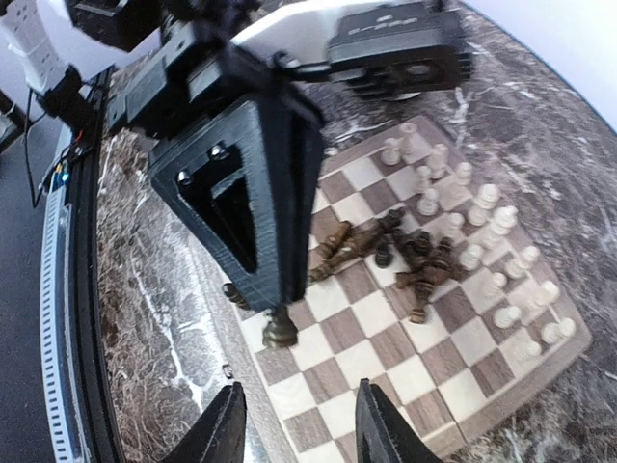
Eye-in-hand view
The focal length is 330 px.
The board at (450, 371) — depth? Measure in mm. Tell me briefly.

From the lens, the board is about 221 millimeters away.

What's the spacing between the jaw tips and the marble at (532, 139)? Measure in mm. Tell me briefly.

Distance from the fingertips to the marble at (532, 139): 390 millimeters.

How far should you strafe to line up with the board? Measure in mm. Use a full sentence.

Measured left/right from the fingertips, the board sits 115 millimeters to the right.

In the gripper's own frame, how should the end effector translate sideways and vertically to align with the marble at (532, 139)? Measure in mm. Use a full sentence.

The gripper should go 275 millimeters to the right and 51 millimeters up.

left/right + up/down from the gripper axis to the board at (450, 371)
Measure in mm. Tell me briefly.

Shift 115 millimeters to the right and 104 millimeters down.

